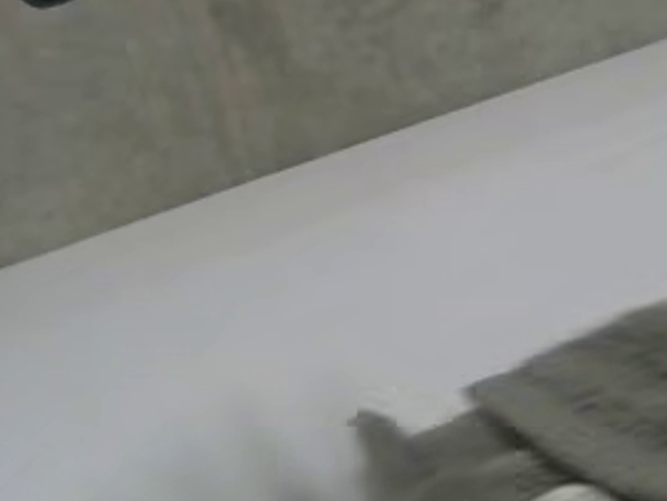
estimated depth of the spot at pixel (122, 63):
64.7 centimeters
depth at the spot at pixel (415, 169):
60.1 centimeters
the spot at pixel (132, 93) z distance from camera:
65.3 centimeters
